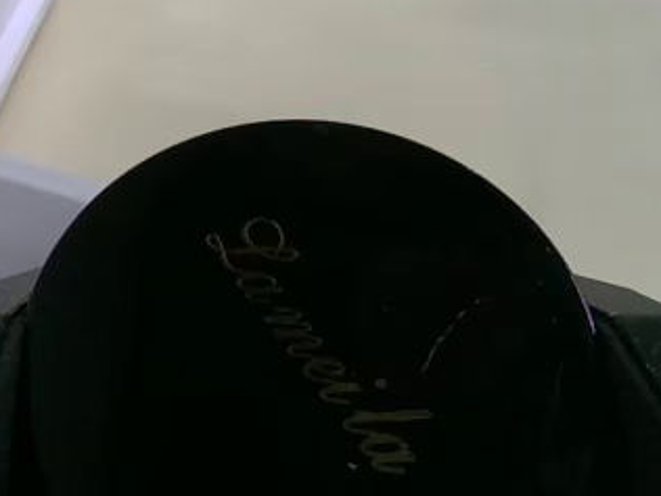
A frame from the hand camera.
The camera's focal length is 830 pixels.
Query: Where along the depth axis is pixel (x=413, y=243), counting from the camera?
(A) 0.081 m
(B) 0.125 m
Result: A
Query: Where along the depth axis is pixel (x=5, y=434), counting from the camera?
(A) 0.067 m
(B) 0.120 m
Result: A
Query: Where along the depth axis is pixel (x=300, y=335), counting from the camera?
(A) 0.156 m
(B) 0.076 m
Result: B
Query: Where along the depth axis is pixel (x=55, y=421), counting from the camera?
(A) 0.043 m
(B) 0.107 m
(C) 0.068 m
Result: C
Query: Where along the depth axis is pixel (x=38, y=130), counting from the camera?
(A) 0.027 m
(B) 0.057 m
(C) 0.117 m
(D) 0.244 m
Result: D
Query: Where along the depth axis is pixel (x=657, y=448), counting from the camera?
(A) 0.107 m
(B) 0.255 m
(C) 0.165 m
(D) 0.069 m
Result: D
